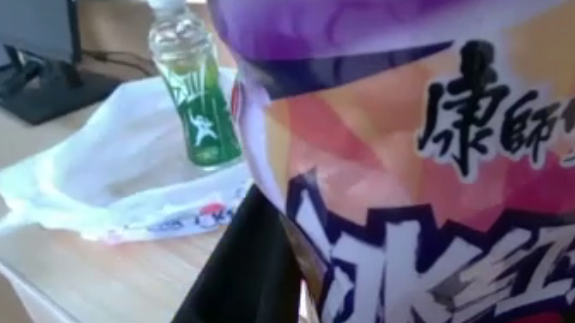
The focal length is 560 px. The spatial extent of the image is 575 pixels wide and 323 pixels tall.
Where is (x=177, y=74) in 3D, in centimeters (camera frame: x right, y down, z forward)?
(-11.3, -9.2, 62.6)

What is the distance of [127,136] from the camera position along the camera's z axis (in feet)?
2.238

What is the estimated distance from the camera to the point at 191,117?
64.7 centimetres

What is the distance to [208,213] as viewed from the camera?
1.650ft

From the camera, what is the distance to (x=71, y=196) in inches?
24.61

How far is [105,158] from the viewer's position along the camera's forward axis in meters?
0.666

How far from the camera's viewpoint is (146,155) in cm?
68.7

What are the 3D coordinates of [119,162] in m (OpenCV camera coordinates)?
(-0.186, 0.002, 0.674)

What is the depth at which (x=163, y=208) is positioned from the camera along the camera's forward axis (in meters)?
0.501

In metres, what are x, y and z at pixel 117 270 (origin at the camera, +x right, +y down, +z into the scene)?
(-0.143, 0.095, 0.510)

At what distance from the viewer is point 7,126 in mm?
1003

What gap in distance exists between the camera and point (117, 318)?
451 millimetres
